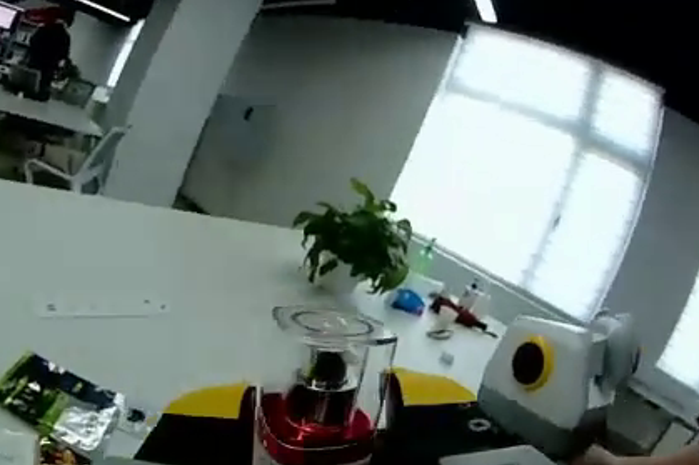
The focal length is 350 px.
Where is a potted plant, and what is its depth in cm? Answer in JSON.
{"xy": [357, 245], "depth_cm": 102.5}
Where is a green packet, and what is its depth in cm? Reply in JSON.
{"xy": [67, 409], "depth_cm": 29.6}
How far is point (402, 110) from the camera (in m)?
2.71
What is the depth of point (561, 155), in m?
1.99
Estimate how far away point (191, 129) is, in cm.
300.5
